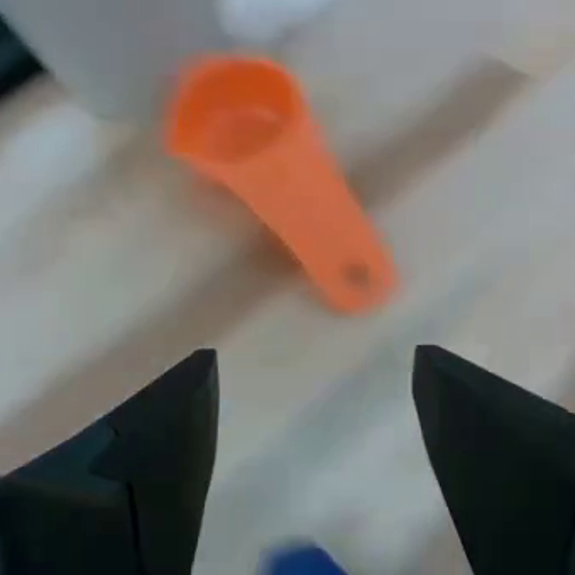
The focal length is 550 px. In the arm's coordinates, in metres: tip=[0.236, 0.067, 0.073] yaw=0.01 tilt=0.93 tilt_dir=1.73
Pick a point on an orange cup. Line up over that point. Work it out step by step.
Orange cup: pixel (276, 168)
Where the gripper would land: (348, 471)
Error right in the image: about -0.017 m
Error up in the image: about 0.112 m
Image right, in the arm's axes = (cos(yaw), sin(yaw)) = (cos(0.01), sin(0.01)) = (1.000, 0.010)
Image up, in the arm's axes = (-sin(yaw), cos(yaw)) = (-0.010, 1.000)
Move = error right * image right + error up * image up = -0.017 * (1.000, 0.010) + 0.112 * (-0.010, 1.000) = (-0.018, 0.112) m
New position = tip + move = (0.236, 0.067) + (-0.018, 0.112) = (0.218, 0.179) m
Distance to move = sqrt((-0.018)^2 + 0.112^2) = 0.113 m
Lined up already (within 0.02 m)? 0.113 >= 0.02, so no
